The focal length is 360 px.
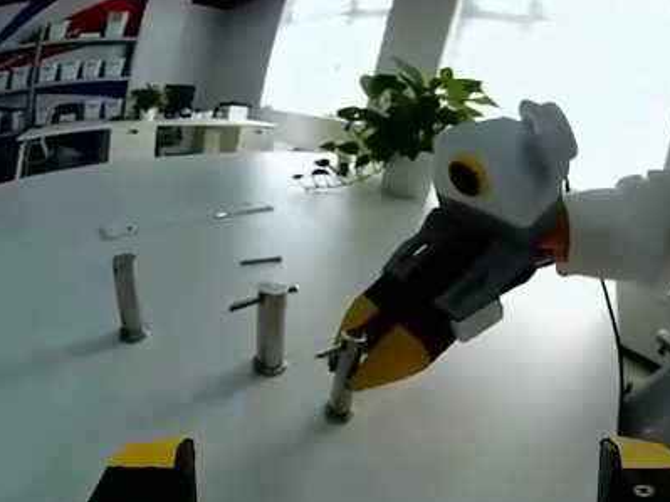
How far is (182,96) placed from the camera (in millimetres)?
3417

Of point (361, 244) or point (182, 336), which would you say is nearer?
point (182, 336)

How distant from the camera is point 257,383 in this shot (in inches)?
8.94

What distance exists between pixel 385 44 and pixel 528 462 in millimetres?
3313

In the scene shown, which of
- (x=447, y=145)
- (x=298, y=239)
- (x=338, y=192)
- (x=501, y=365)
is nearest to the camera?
(x=447, y=145)

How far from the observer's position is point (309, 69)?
12.118ft

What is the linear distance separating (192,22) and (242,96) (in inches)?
72.29

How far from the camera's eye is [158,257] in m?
0.374

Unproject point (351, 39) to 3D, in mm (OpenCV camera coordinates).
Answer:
(91, -2204, 3229)

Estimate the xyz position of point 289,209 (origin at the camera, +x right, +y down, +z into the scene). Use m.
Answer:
(-0.080, -0.074, 0.618)

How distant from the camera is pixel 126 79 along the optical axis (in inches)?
163.89

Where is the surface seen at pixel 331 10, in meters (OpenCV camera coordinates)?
(-0.150, -2.732, 3.378)

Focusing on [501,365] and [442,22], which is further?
[442,22]

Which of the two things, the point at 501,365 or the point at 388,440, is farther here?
the point at 501,365

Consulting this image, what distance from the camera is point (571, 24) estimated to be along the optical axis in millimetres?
1733

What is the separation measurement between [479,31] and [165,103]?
279.5cm

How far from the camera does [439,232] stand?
227 millimetres

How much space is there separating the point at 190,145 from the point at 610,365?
4762 mm

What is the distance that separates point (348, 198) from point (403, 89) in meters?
0.323

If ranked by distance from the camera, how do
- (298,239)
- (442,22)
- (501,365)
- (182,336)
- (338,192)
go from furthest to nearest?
(442,22) → (338,192) → (298,239) → (501,365) → (182,336)

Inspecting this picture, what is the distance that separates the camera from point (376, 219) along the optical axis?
654 mm

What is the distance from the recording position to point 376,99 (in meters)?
0.876

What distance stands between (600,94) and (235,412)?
8.646 ft
